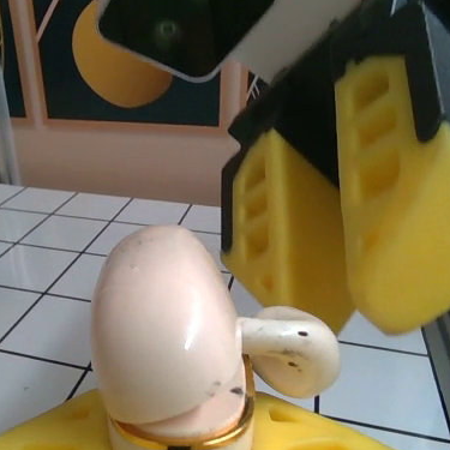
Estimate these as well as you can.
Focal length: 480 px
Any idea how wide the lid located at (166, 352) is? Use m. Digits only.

0.022

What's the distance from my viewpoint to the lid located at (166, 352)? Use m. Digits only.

0.059

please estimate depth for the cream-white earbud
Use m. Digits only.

0.076

